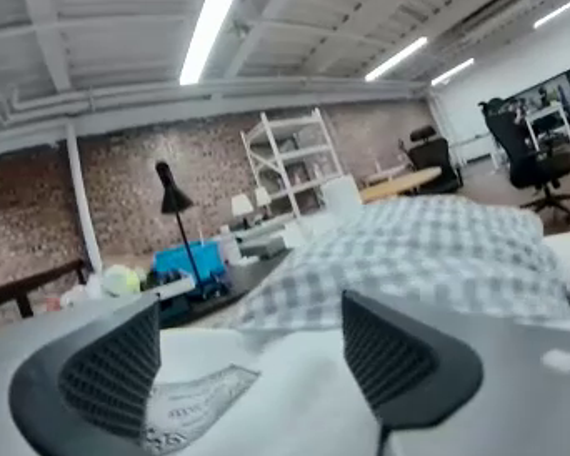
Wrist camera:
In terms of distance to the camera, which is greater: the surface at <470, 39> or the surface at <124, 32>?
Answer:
The surface at <470, 39> lies farther out.
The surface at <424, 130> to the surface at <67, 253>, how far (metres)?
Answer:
Straight line: 4.52 meters.
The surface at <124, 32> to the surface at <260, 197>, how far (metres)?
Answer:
Around 2.22 meters.
